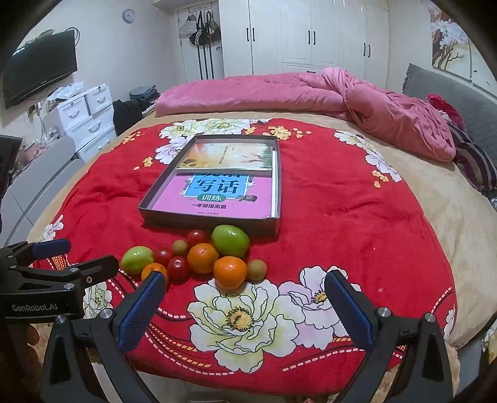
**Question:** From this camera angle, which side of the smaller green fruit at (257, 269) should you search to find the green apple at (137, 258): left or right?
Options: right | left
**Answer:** left

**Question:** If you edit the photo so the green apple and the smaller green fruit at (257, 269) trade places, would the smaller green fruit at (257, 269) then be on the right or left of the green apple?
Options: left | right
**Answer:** left

